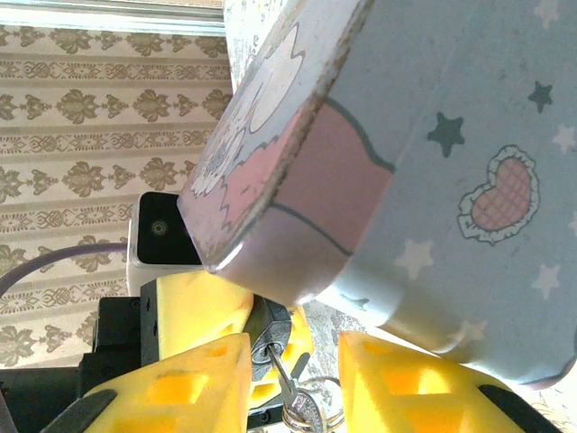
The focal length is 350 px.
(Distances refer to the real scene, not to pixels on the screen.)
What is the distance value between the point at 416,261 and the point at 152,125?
74.2 centimetres

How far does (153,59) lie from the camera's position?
0.723 m

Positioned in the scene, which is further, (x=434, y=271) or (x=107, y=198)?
(x=107, y=198)

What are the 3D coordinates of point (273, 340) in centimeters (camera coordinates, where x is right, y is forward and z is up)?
(-0.6, 11.9, -4.2)

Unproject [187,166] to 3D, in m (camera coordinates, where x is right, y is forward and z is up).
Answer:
(-0.212, 0.723, 0.102)

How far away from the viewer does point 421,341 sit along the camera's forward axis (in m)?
0.071

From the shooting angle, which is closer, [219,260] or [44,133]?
[219,260]

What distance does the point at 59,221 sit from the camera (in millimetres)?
642

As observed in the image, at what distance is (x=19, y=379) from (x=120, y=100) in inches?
24.68

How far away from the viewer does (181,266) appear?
7.79 inches

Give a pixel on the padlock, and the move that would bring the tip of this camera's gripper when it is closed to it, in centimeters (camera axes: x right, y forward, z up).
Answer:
(271, 333), offset (-0.8, 2.2, -0.3)

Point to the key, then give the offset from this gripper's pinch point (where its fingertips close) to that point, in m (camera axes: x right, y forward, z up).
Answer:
(287,383), offset (-0.003, 0.041, -0.029)

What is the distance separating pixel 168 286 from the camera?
125mm

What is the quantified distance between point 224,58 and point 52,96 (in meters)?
0.345

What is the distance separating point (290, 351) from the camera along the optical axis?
0.445 feet

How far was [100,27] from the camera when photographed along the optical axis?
691 millimetres

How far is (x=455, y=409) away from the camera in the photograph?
2.32 inches

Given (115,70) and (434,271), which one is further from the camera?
(115,70)
